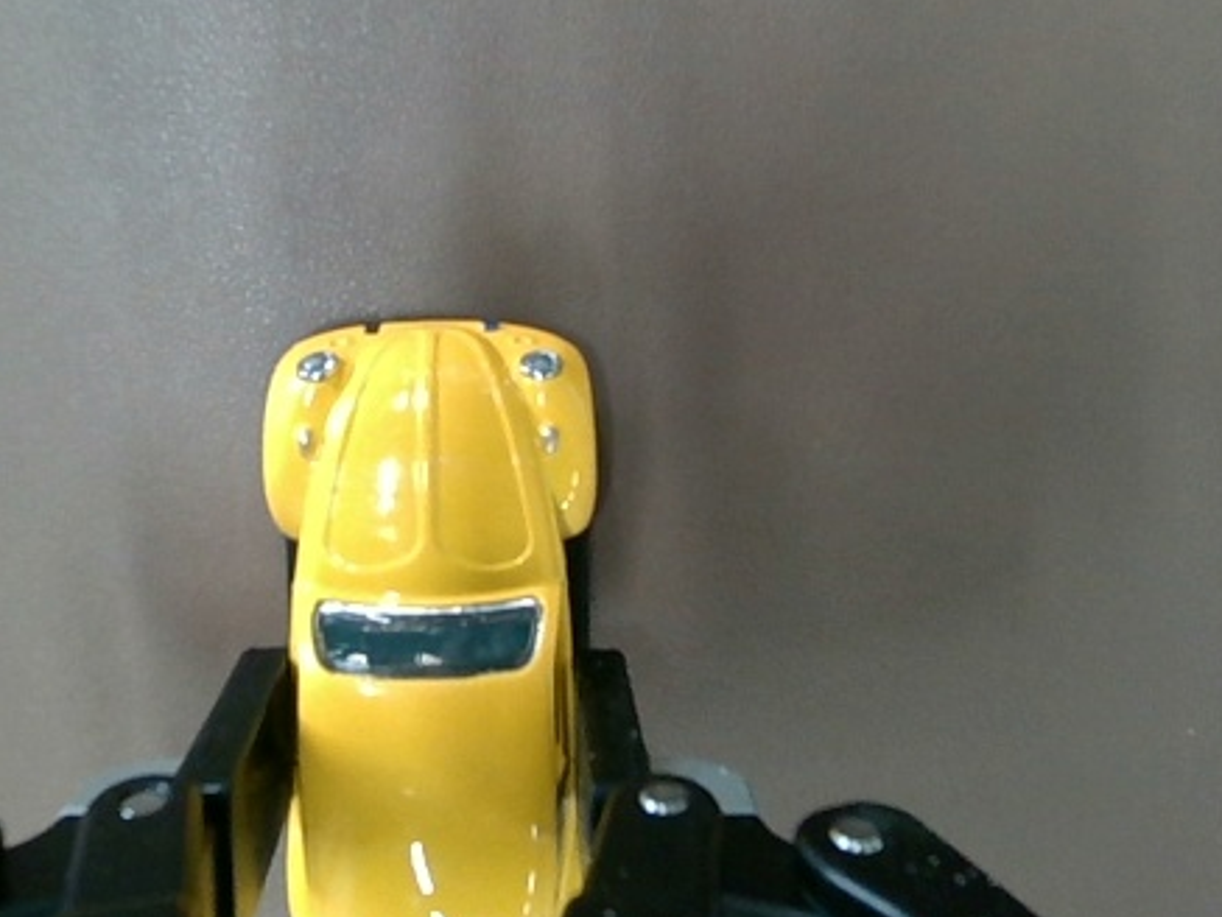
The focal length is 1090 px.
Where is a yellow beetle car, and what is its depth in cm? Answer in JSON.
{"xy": [429, 445], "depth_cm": 13.9}
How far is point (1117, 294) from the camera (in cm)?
16.0
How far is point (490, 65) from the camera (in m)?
0.16
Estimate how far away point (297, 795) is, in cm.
14.0
